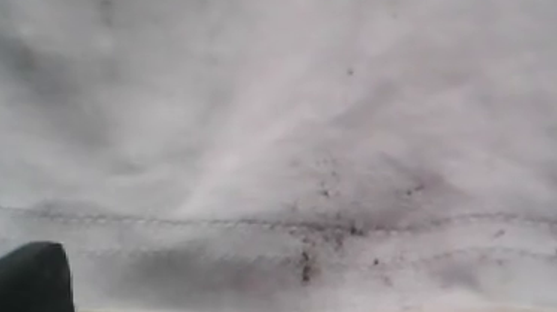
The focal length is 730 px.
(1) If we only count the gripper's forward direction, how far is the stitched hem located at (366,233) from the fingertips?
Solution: 2.1 centimetres
